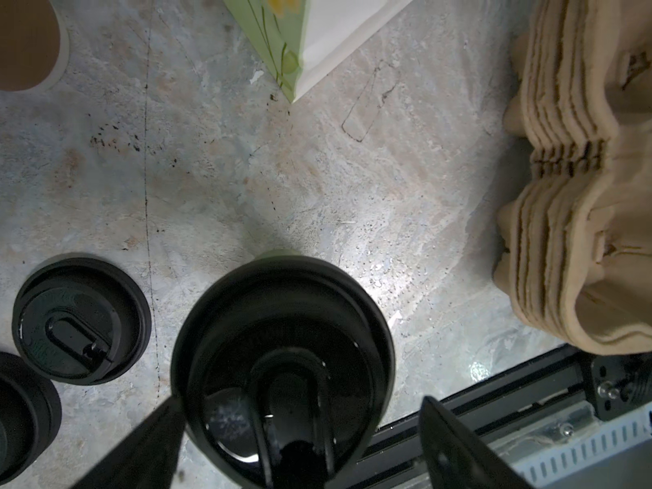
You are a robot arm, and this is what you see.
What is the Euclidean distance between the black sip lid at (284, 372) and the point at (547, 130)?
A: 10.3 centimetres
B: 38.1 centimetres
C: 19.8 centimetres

C

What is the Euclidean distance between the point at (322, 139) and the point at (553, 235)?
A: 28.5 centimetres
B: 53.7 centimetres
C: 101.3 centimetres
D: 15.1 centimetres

D

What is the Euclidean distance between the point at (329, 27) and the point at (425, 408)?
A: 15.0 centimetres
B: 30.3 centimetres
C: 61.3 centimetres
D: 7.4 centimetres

A

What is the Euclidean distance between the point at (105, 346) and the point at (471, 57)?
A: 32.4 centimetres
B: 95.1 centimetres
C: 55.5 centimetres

A

